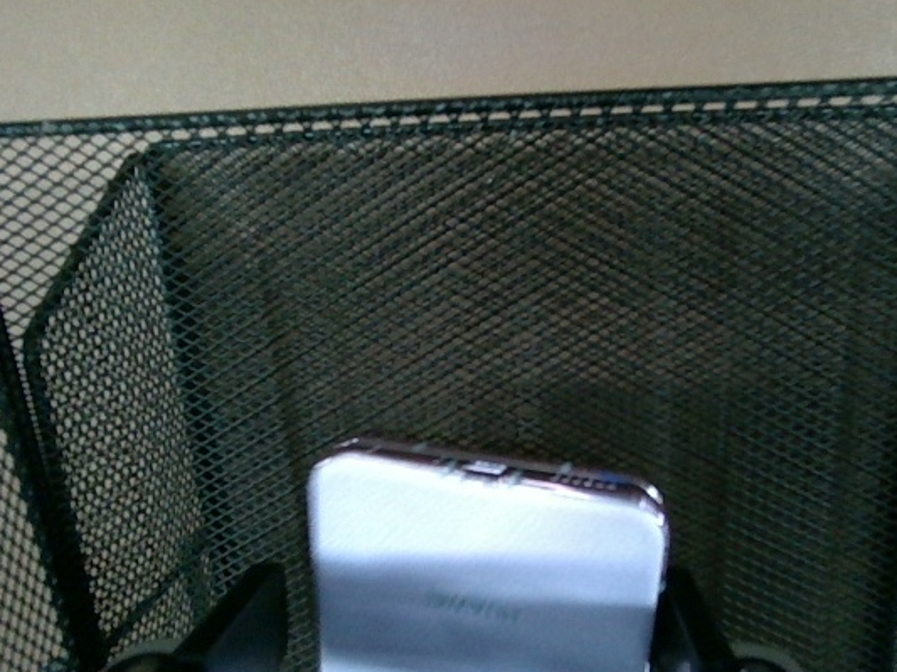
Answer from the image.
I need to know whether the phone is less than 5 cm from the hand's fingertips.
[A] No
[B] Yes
B

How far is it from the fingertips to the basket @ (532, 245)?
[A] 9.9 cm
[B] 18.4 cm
A

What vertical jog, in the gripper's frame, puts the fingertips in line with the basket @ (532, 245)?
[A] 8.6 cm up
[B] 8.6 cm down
A

